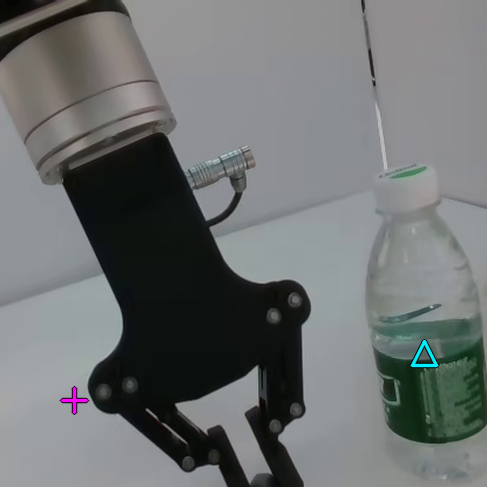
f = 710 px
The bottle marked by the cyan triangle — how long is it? 7.1 inches
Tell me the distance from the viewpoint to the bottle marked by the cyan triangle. 14.9 inches
